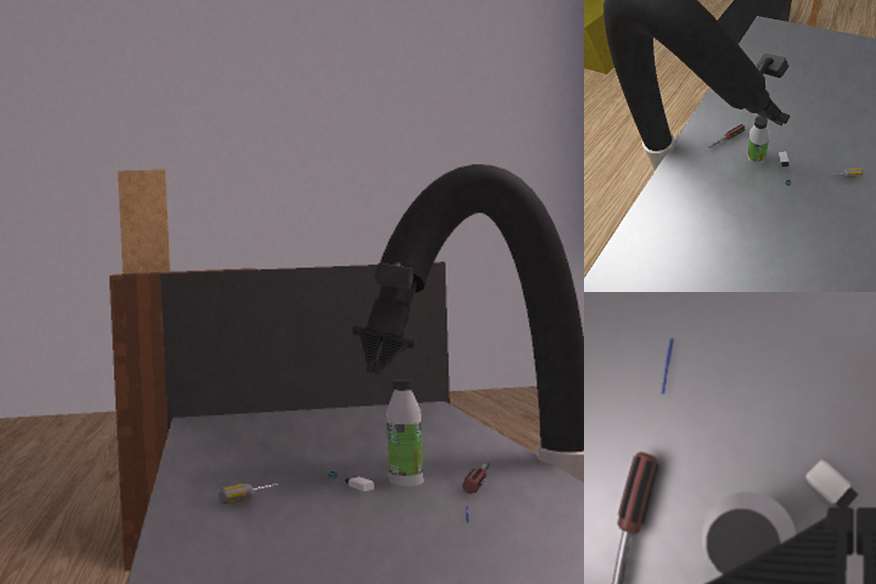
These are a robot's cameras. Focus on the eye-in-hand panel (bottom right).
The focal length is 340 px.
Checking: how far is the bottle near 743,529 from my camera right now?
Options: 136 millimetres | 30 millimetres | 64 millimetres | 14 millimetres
136 millimetres
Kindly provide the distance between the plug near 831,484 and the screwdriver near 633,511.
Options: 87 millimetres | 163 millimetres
163 millimetres
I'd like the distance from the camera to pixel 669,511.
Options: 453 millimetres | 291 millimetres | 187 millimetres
291 millimetres
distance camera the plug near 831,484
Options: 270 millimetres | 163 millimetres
270 millimetres
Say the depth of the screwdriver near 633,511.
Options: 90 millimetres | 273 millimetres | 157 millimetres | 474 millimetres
273 millimetres
